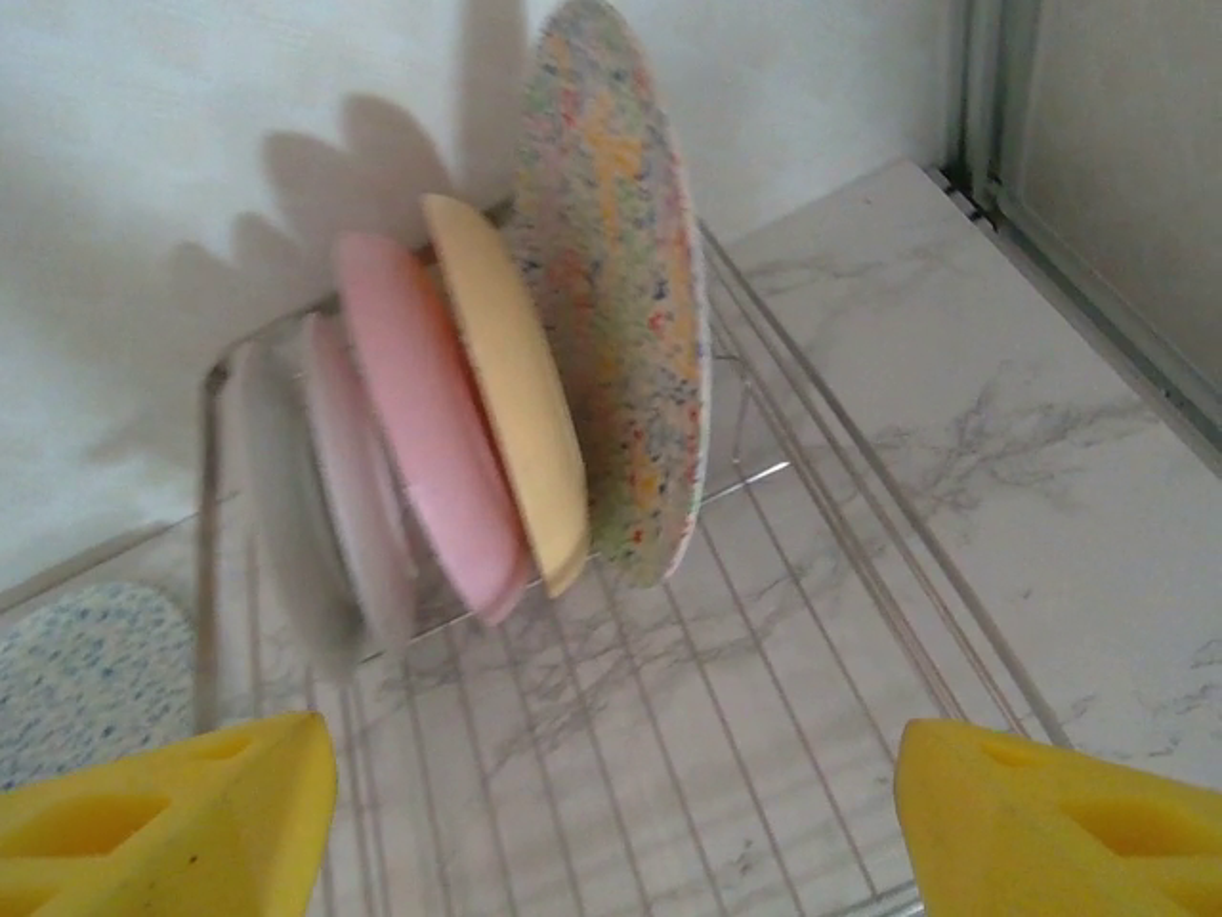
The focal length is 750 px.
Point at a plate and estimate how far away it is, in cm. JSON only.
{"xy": [358, 486], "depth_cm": 30.9}
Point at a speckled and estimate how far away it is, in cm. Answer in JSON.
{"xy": [100, 667], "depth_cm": 50.1}
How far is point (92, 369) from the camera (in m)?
0.440
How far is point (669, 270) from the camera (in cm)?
26.4
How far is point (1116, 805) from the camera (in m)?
0.070
